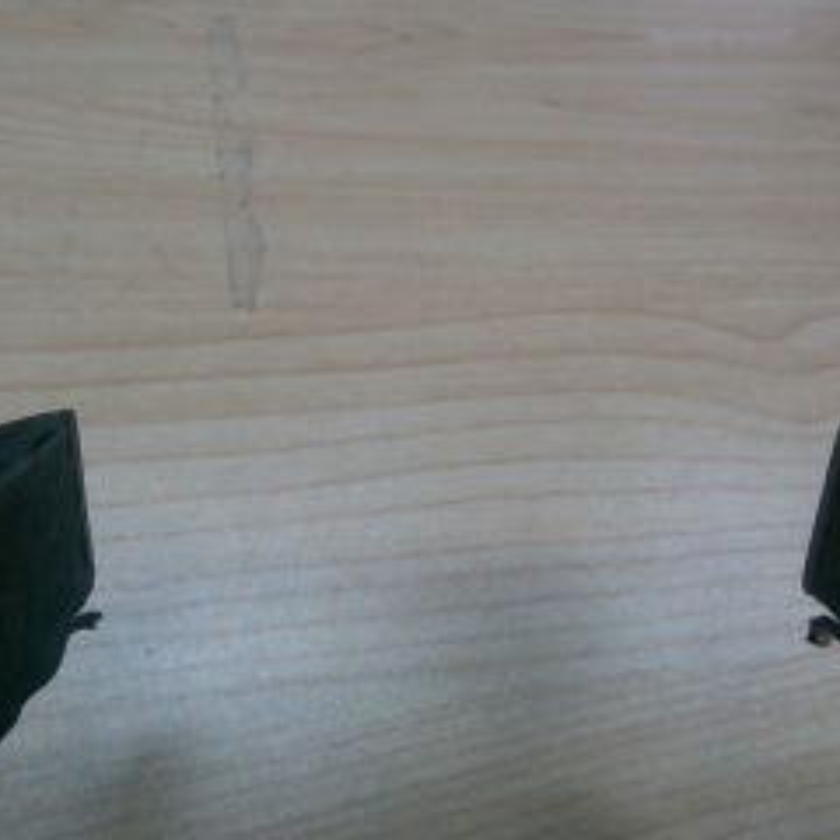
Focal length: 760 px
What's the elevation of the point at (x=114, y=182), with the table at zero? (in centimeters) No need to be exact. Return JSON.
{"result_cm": 0}
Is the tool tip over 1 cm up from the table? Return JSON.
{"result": true}
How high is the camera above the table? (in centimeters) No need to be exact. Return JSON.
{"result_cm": 12}
